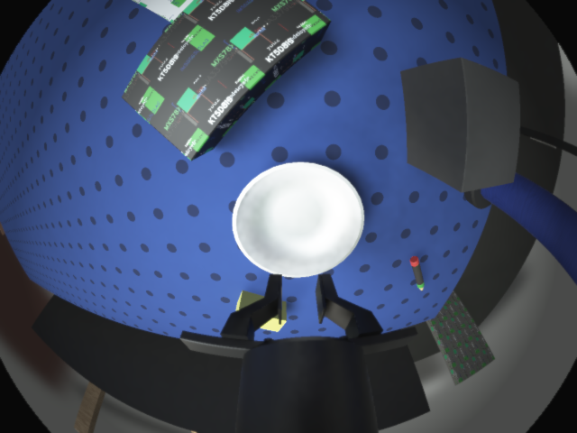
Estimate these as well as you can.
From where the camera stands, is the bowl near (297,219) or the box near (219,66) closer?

box

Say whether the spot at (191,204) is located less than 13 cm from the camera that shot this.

No

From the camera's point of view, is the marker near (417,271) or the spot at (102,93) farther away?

marker near (417,271)

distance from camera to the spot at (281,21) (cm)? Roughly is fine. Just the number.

9

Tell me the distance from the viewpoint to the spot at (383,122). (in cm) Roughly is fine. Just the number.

16

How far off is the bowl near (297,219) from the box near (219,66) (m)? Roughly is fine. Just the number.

0.16

